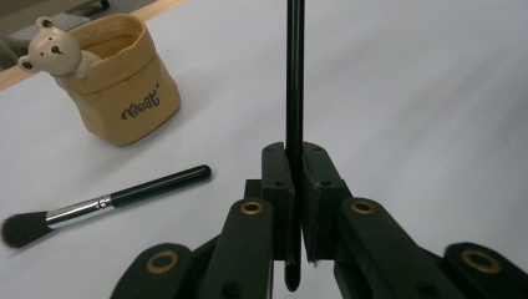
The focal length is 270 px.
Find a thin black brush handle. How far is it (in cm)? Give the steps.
Pixel: (173, 182)
Edges: (111, 201), (209, 170)
Size in the image = sqrt((209 - 111)^2 + (201 - 170)^2) = 103 px
True size ≈ 7.4 cm
Distance = focal length * true size / size in the image = 270 * 7.4 / 103 = 19.4 cm
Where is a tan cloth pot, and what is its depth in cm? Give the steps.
Pixel: (125, 97)
Edges: (86, 25), (144, 136)
Size in the image = sqrt((144 - 86)^2 + (136 - 25)^2) = 125 px
True size ≈ 10.0 cm
Distance = focal length * true size / size in the image = 270 * 10.0 / 125 = 21.6 cm
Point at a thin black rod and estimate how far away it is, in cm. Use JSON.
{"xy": [298, 34], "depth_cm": 7.8}
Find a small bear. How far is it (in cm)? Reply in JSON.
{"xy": [57, 56], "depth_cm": 16.2}
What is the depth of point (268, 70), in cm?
27.8
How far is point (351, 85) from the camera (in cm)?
25.0
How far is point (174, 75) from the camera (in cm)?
29.2
